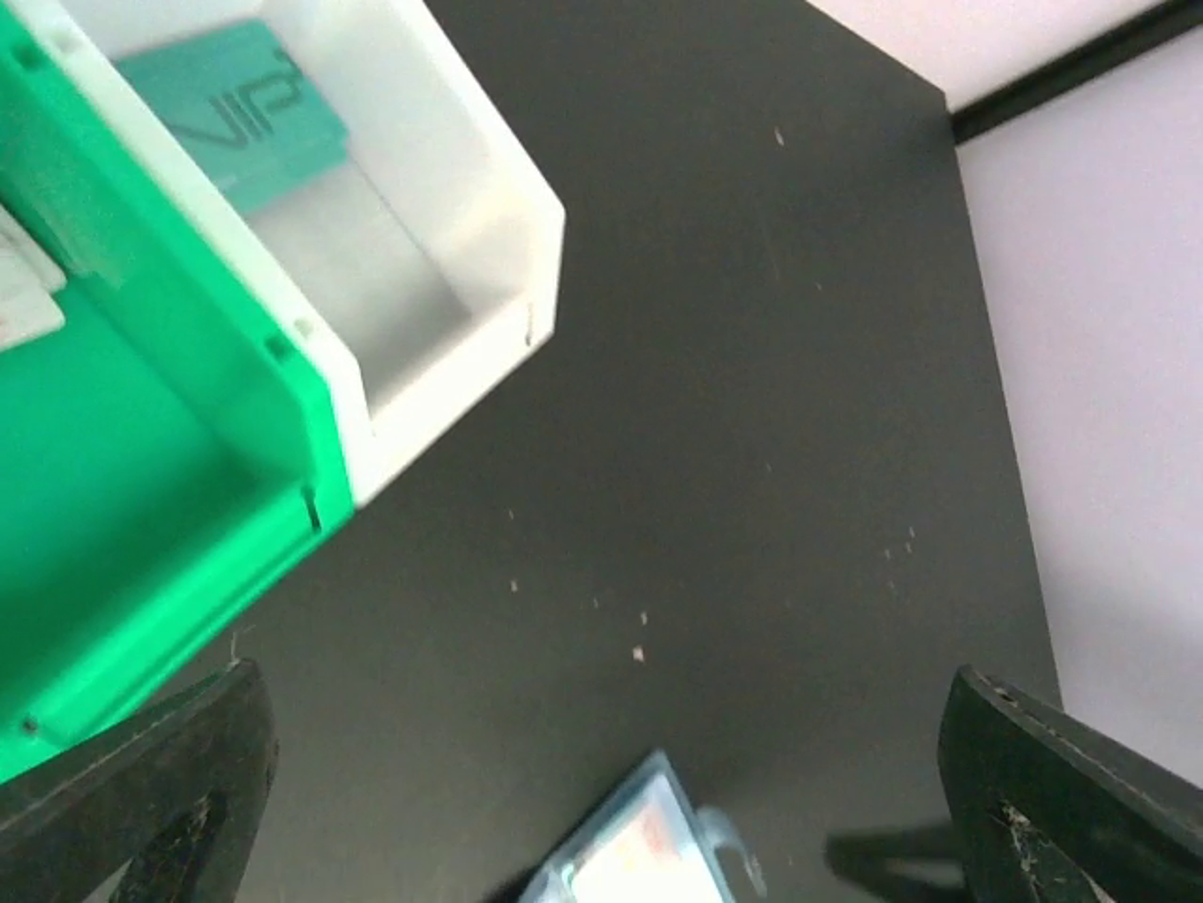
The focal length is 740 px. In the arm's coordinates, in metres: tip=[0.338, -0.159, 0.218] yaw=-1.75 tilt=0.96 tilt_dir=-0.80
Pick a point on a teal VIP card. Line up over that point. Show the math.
Teal VIP card: pixel (228, 89)
Where the gripper would land: (223, 680)
Error right in the picture: about -0.033 m
Error up in the picture: about 0.212 m
Picture right, in the arm's axes = (cos(yaw), sin(yaw)) = (cos(-1.75), sin(-1.75)) = (-0.178, -0.984)
Picture up, in the arm's axes = (-sin(yaw), cos(yaw)) = (0.984, -0.178)
Move = error right * picture right + error up * picture up = -0.033 * (-0.178, -0.984) + 0.212 * (0.984, -0.178) = (0.214, -0.005) m
New position = tip + move = (0.338, -0.159) + (0.214, -0.005) = (0.552, -0.164) m
Length of the move = sqrt(0.214^2 + (-0.005)^2) = 0.214 m
Lined up already (within 0.02 m)? 0.214 >= 0.02, so no
